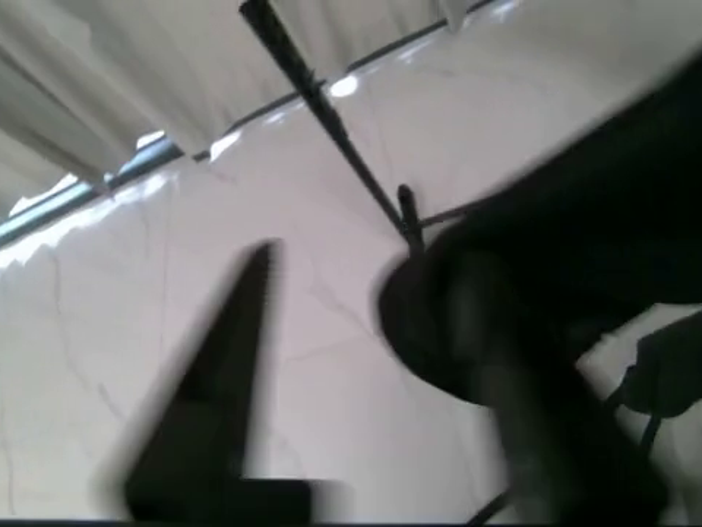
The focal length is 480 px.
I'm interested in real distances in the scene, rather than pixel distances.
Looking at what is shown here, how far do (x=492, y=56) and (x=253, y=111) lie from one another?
79.0 centimetres

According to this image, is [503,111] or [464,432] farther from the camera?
[503,111]

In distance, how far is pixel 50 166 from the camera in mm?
1607

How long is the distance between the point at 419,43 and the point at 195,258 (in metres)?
0.979

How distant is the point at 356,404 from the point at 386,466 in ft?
0.486

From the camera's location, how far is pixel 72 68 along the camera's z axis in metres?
1.375

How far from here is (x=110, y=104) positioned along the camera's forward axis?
151.4cm

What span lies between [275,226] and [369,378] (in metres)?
0.559

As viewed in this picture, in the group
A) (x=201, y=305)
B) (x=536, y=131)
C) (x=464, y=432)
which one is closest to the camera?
(x=464, y=432)

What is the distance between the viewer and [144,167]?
1720mm

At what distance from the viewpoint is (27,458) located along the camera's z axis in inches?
55.07

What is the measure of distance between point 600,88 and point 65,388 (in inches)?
69.98

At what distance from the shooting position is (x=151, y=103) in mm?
1431

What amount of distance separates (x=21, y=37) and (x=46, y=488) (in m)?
1.309

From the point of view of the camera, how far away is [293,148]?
1.512m

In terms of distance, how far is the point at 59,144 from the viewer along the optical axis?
1.523 meters

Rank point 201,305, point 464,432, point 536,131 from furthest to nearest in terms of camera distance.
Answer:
point 201,305 → point 536,131 → point 464,432

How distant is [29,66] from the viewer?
4.351 feet

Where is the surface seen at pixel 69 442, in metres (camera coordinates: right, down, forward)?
(-0.853, 0.545, 1.359)

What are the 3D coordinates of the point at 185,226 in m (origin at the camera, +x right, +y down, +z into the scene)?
(-0.560, -0.124, 1.559)

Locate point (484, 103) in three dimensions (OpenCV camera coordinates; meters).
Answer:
(0.364, -0.435, 1.299)

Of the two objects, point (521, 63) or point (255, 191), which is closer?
point (521, 63)

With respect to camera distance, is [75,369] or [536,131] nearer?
[536,131]
